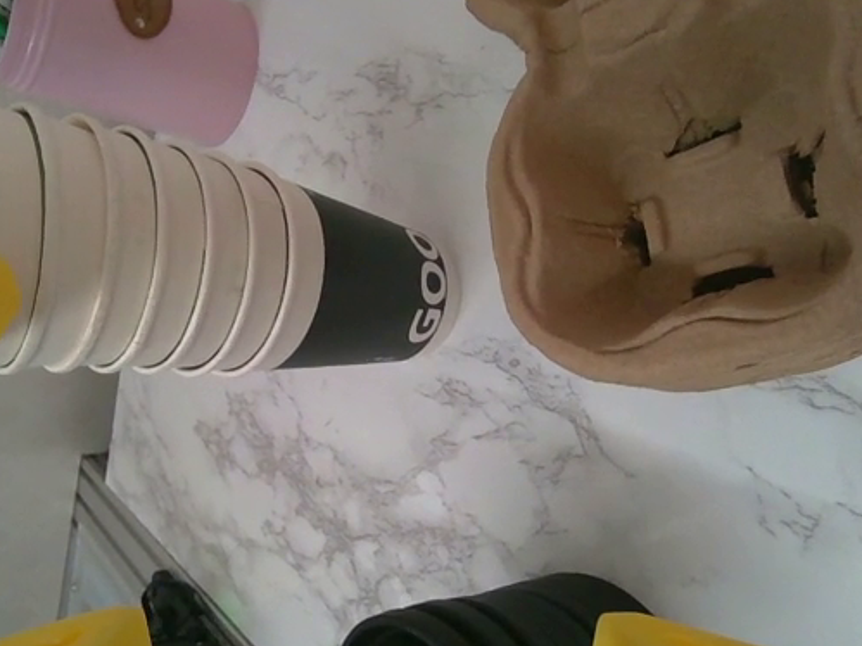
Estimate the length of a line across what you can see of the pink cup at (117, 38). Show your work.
Physical span ≈ 15.5 cm
Endpoints: (12, 10), (256, 75)
Span in pixels = √((256 - 12)² + (75 - 10)²) = 253 px
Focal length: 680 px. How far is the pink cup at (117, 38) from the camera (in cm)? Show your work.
Depth = focal length · physical span / span in pixels = 680 · 15.5 / 253 = 41.7 cm
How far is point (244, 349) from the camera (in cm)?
26.0
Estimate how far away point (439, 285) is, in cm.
31.5
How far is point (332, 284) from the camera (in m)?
0.266
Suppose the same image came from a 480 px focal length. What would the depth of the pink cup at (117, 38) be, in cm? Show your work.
Depth = focal length · physical span / span in pixels = 480 · 15.5 / 253 = 29.4 cm
